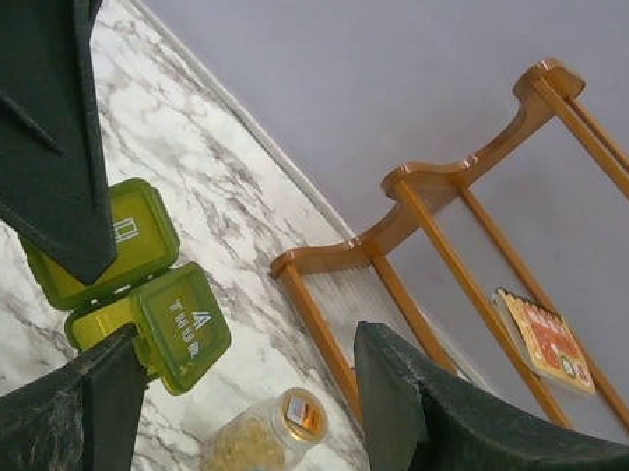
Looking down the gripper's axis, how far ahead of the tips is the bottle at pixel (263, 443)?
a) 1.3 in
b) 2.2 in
b)
